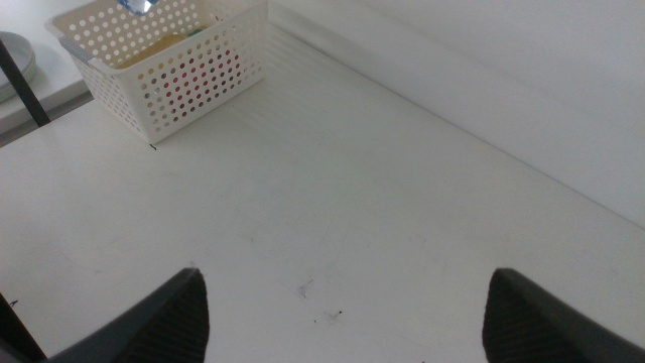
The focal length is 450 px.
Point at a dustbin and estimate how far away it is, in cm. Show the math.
Position in the image: (172, 86)
Endpoints: (80, 72), (264, 72)
Size in pixels = 264 - 80 = 184 px
Real size ≈ 27.2 cm
Depth = focal length × real size / size in pixels = 450 × 27.2 / 184 = 66.5 cm
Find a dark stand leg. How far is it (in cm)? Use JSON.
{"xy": [20, 86], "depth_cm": 63.6}
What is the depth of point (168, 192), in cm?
62.2
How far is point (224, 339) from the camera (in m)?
0.493
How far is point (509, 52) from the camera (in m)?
0.592
